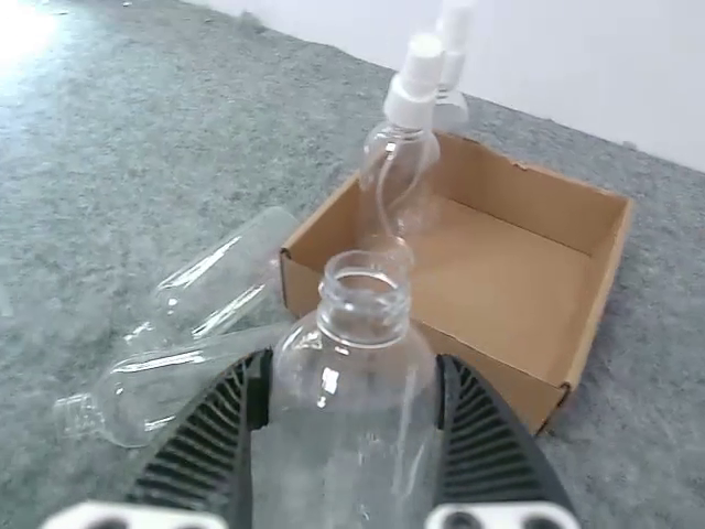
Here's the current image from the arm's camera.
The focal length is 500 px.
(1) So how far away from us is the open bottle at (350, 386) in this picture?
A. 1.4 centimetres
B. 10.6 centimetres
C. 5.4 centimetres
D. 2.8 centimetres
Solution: B.
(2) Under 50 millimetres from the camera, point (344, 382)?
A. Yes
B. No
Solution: B.
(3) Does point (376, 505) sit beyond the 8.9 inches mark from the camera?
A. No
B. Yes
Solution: A.
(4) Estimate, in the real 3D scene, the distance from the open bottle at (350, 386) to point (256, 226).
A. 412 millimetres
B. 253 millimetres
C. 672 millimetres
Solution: B.
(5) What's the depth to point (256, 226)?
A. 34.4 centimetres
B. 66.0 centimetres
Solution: A.
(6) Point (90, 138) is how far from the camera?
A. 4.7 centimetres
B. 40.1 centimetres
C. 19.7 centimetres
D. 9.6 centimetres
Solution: B.
